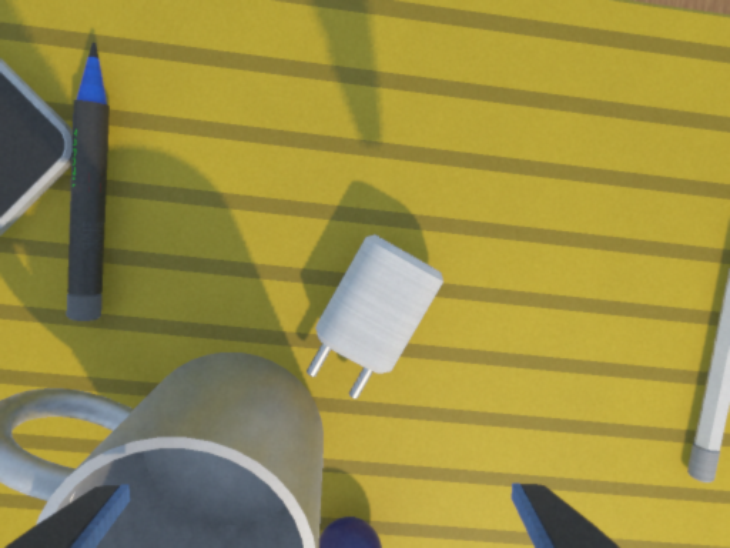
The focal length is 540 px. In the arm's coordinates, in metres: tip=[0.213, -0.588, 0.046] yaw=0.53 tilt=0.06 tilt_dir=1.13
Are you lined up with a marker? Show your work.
Marker: pixel (87, 194)
Where the gripper would land: (327, 374)
Error right in the picture ≈ -0.089 m
Error up in the picture ≈ 0.074 m
Picture right, in the arm's axes = (cos(yaw), sin(yaw)) = (cos(0.53), sin(0.53)) = (0.863, 0.506)
Picture up, in the arm's axes = (-sin(yaw), cos(yaw)) = (-0.506, 0.863)
Move = error right × picture right + error up × picture up = -0.089 × (0.863, 0.506) + 0.074 × (-0.506, 0.863) = (-0.114, 0.019) m
Goal = tip + move = (0.213, -0.588) + (-0.114, 0.019) = (0.099, -0.569) m
Distance to move = √((-0.114)² + 0.019²) = 0.116 m
Lined up (within 0.02 m)? 0.116 ≥ 0.02, so no
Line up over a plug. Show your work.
Plug: pixel (375, 308)
Where the gripper would land: (327, 374)
Error right in the picture ≈ 0.018 m
Error up in the picture ≈ 0.033 m
Picture right, in the arm's axes = (cos(yaw), sin(yaw)) = (cos(0.53), sin(0.53)) = (0.863, 0.506)
Picture up, in the arm's axes = (-sin(yaw), cos(yaw)) = (-0.506, 0.863)
Move = error right × picture right + error up × picture up = 0.018 × (0.863, 0.506) + 0.033 × (-0.506, 0.863) = (-0.001, 0.038) m
Goal = tip + move = (0.213, -0.588) + (-0.001, 0.038) = (0.212, -0.550) m
Distance to move = √((-0.001)² + 0.038²) = 0.038 m
Lined up before moving (within 0.02 m)? 0.038 ≥ 0.02, so no
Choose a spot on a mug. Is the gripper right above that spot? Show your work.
Mug: pixel (184, 483)
Where the gripper would land: (327, 374)
Error right in the picture ≈ -0.060 m
Error up in the picture ≈ -0.045 m
Picture right, in the arm's axes = (cos(yaw), sin(yaw)) = (cos(0.53), sin(0.53)) = (0.863, 0.506)
Picture up, in the arm's axes = (-sin(yaw), cos(yaw)) = (-0.506, 0.863)
Move = error right × picture right + error up × picture up = -0.060 × (0.863, 0.506) + (-0.045) × (-0.506, 0.863) = (-0.029, -0.069) m
Goal = tip + move = (0.213, -0.588) + (-0.029, -0.069) = (0.184, -0.657) m
Distance to move = √((-0.029)² + (-0.069)²) = 0.075 m
Lined up (within 0.02 m)? 0.075 ≥ 0.02, so no
